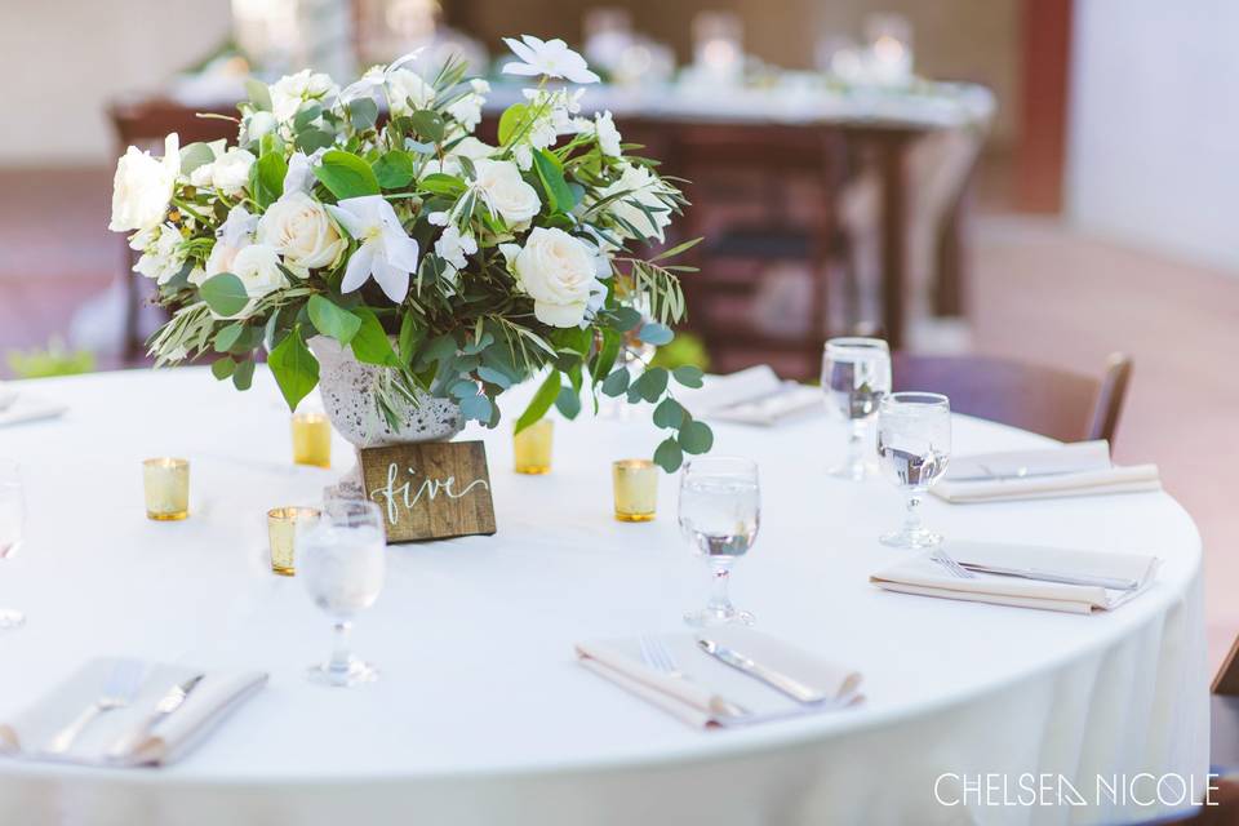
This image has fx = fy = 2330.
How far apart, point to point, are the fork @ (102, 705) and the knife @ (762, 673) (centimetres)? 55.8 centimetres
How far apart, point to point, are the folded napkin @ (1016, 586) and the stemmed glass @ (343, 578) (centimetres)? 67.2 centimetres
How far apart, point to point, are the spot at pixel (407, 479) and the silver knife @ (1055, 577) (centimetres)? 66.1 centimetres
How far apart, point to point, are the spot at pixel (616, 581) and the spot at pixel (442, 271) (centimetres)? 34.9 centimetres
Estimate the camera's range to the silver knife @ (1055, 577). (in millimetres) 2269 millimetres
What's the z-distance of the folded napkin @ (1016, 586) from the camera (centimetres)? 222.8 centimetres
